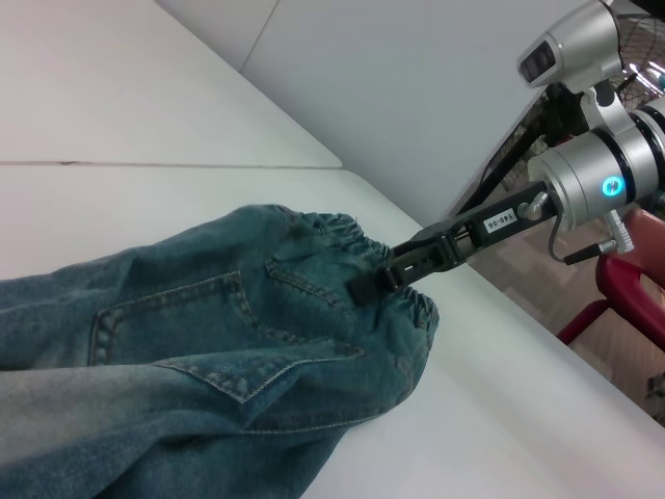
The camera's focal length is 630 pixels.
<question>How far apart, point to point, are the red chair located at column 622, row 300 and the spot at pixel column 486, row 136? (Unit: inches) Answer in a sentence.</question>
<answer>The Euclidean distance from the red chair located at column 622, row 300 to the spot at pixel column 486, row 136 measures 29.2 in.</answer>
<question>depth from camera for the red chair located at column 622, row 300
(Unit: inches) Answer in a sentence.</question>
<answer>Looking through the camera, the red chair located at column 622, row 300 is about 53.8 in away.</answer>
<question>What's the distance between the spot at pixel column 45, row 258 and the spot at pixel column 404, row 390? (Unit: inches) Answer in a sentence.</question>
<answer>The vector from the spot at pixel column 45, row 258 to the spot at pixel column 404, row 390 has a length of 9.3 in.</answer>
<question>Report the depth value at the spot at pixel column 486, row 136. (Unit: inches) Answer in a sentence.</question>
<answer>The scene depth at the spot at pixel column 486, row 136 is 32.1 in.</answer>
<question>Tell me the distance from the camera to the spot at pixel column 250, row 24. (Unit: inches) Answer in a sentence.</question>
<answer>The distance from the camera to the spot at pixel column 250, row 24 is 36.3 in.</answer>
